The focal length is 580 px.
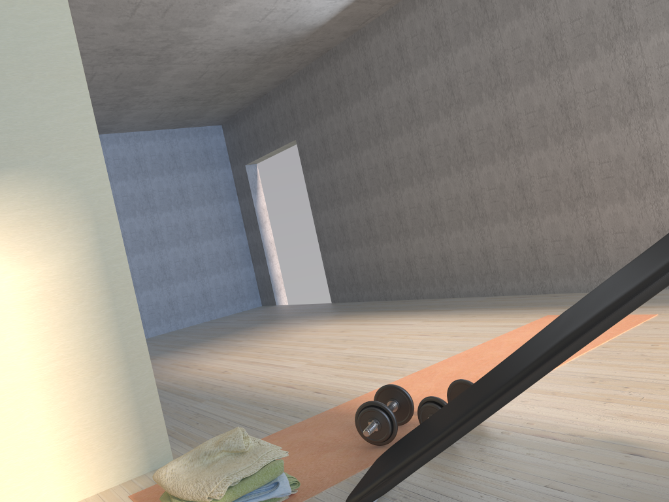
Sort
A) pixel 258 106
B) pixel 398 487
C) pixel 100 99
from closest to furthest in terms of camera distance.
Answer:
pixel 398 487
pixel 100 99
pixel 258 106

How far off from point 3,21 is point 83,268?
41.4 inches

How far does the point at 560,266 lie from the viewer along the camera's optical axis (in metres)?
4.47

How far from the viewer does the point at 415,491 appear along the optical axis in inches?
70.8

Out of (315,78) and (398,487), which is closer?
(398,487)

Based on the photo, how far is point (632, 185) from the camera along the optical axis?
12.8 feet

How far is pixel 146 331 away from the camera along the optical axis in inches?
304

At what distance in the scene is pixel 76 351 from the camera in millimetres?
2390

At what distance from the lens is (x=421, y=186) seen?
5514 mm

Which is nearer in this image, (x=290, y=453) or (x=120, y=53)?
(x=290, y=453)

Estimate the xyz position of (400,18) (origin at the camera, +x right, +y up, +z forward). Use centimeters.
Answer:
(61, 213, 531)

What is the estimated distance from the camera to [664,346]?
2.67 meters

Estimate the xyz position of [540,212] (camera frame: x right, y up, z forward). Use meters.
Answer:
(1.61, 0.30, 4.51)

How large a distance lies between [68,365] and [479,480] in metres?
1.66

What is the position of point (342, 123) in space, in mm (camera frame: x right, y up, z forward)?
(82, 1389, 6301)

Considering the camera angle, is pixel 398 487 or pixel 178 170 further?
pixel 178 170

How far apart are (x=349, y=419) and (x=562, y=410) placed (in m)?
0.91

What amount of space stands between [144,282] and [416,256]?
3941 mm

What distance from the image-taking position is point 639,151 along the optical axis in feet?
12.5

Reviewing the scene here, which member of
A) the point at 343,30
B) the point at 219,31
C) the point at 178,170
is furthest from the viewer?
the point at 178,170

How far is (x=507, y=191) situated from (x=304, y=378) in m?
2.35

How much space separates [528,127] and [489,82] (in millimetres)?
523

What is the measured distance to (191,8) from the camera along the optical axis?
448cm
